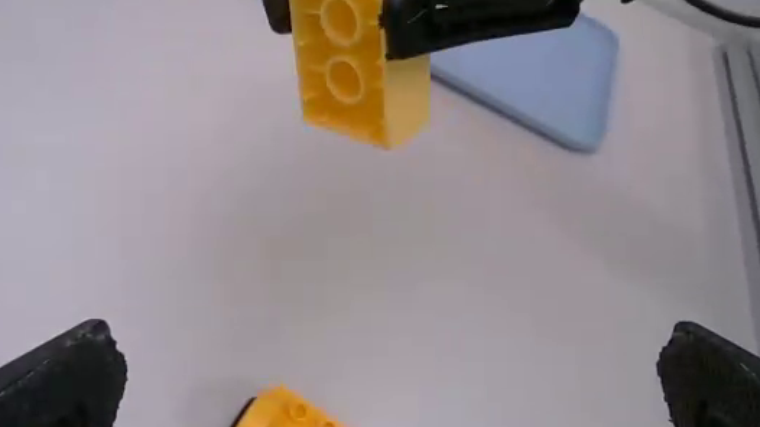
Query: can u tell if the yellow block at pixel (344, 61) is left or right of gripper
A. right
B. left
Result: B
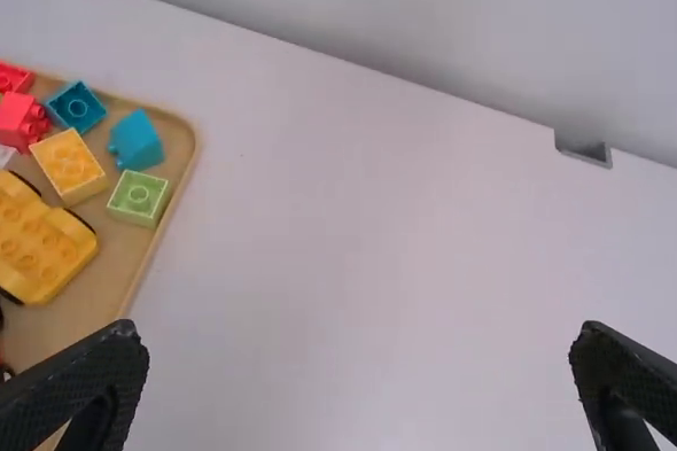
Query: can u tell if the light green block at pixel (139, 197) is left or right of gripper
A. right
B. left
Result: B
